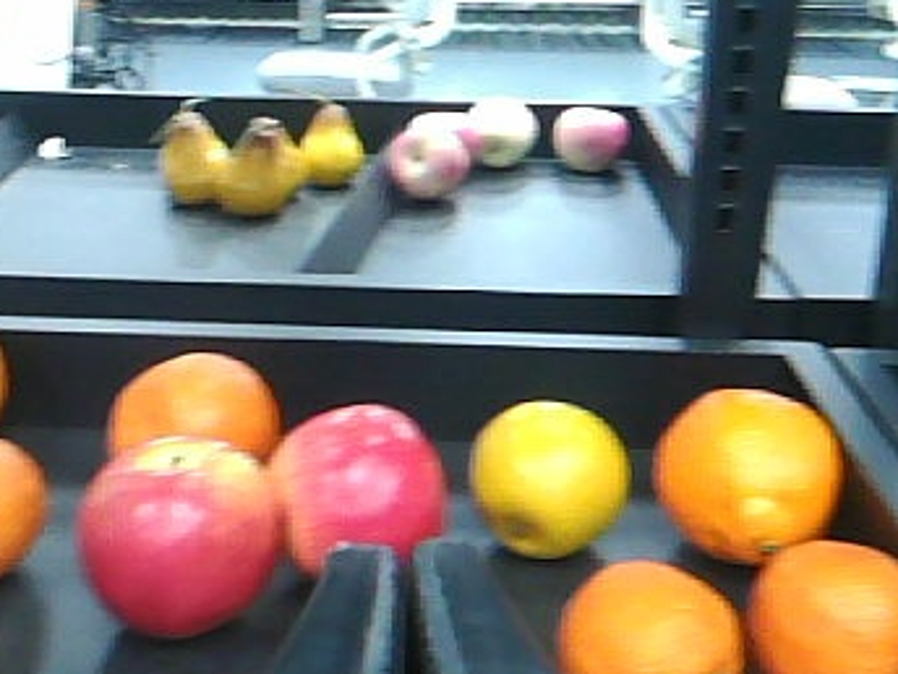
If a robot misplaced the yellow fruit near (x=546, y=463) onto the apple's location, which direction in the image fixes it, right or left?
right
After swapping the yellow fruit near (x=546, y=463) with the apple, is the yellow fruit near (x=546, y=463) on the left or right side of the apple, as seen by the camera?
left
